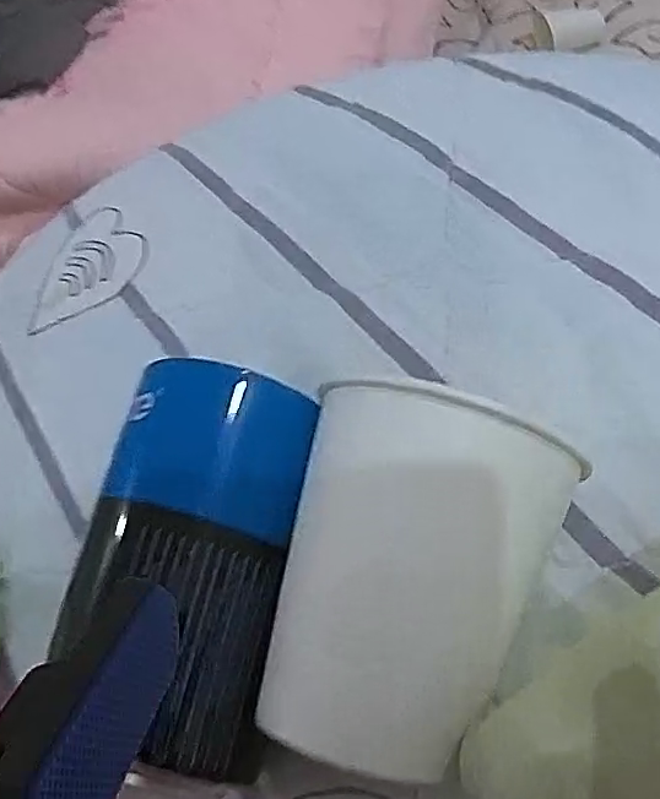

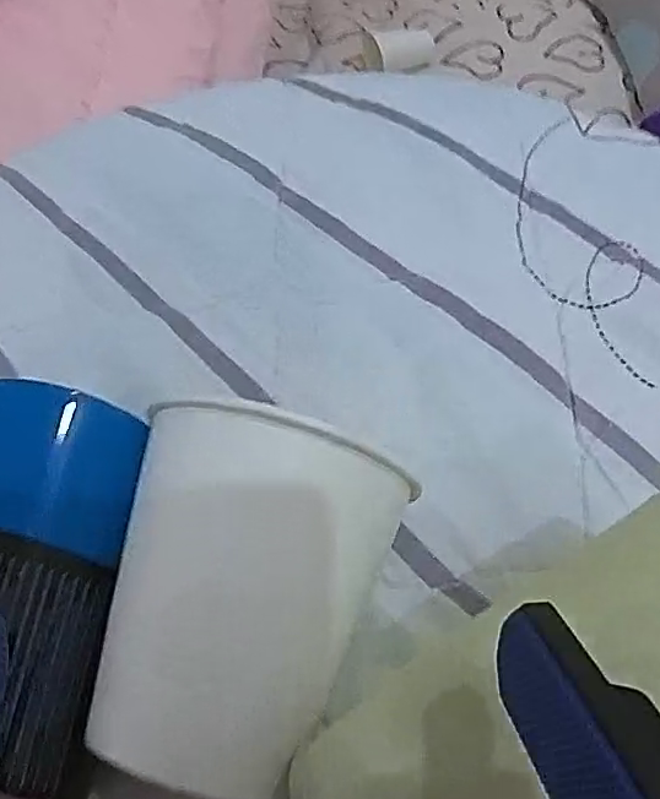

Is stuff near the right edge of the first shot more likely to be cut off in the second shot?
no
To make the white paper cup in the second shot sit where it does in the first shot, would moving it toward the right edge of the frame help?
yes
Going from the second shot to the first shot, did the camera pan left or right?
left
